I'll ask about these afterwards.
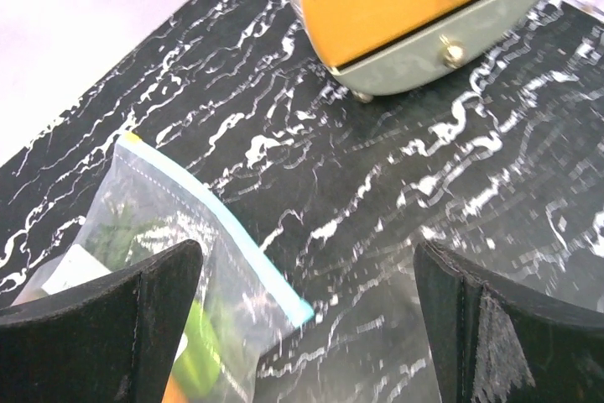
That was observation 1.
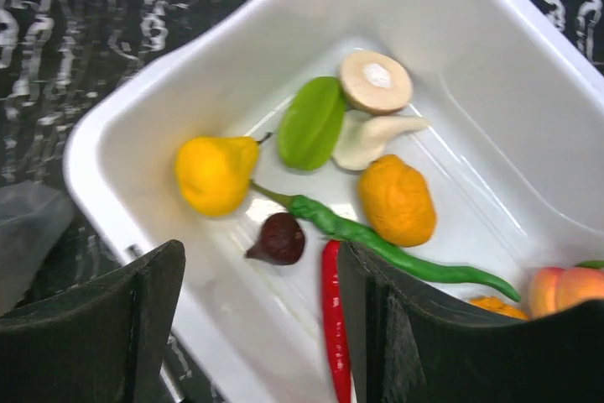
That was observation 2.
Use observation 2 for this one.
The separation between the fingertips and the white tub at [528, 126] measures 27.1 centimeters.
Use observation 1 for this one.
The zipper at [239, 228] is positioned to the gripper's left.
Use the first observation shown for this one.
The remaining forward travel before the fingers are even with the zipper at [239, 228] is 8.8 centimeters.
